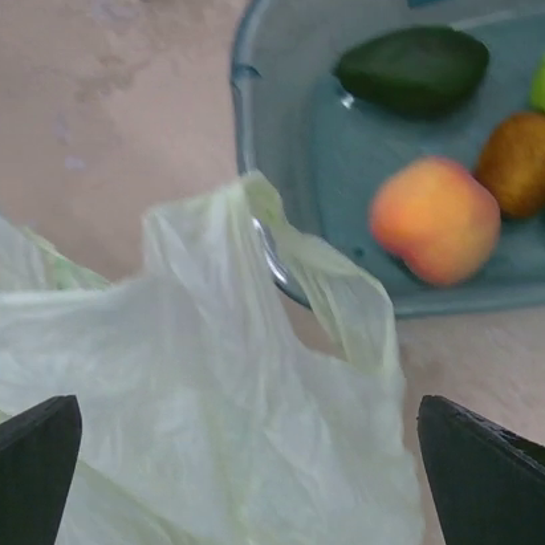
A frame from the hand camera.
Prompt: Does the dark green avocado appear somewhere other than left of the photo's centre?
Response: Yes

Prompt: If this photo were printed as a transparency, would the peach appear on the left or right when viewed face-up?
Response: Right

